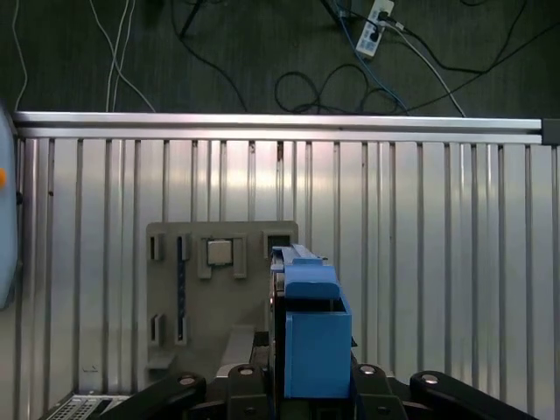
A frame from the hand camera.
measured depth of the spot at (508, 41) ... 4.5 feet
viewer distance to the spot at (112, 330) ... 1.6 feet
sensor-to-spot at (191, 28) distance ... 4.4 feet
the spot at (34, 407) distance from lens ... 1.5 feet
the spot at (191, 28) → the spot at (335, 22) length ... 1.8 feet
